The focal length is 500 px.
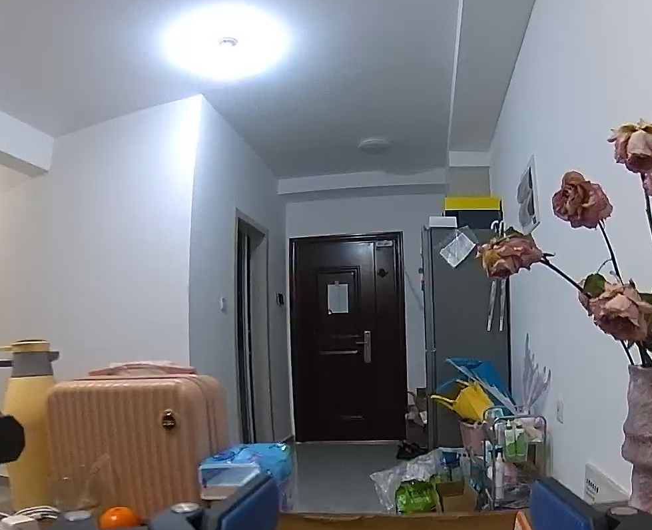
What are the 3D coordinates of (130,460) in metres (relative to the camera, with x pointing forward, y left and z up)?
(0.669, 0.306, -0.277)

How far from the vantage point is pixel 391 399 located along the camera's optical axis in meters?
4.744

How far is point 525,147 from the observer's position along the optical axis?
7.849ft

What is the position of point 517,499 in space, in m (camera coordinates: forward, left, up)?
(1.898, -0.840, -1.024)

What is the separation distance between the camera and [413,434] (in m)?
4.182

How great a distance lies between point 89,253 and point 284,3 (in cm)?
201.4

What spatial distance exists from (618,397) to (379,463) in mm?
3108

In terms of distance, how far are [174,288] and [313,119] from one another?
5.444 ft

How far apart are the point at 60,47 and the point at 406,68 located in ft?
6.870

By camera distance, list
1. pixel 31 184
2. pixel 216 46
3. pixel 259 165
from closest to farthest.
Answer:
pixel 216 46, pixel 31 184, pixel 259 165

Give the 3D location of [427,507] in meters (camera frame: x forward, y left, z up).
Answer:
(2.364, -0.522, -1.281)

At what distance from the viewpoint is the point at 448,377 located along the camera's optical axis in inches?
118.92

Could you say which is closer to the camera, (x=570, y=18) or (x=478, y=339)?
(x=570, y=18)

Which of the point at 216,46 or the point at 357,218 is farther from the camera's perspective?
the point at 357,218

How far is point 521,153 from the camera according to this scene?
2.528 meters

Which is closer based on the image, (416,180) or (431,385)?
(431,385)

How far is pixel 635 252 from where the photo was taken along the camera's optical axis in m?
1.085

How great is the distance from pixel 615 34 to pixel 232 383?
129.12 inches

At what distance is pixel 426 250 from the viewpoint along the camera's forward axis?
322.1cm

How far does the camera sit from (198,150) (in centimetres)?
315.8

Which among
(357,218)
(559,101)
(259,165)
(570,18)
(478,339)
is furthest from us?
(357,218)

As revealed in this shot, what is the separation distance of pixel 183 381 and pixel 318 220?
14.797 feet

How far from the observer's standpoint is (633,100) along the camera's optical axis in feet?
3.423
